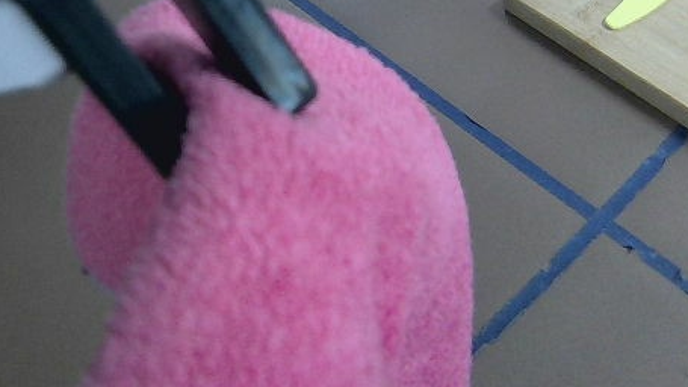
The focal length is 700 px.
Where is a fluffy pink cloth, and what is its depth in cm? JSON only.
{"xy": [288, 343], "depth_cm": 9.2}
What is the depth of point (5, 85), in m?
0.102
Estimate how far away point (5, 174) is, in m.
0.495
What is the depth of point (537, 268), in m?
0.394
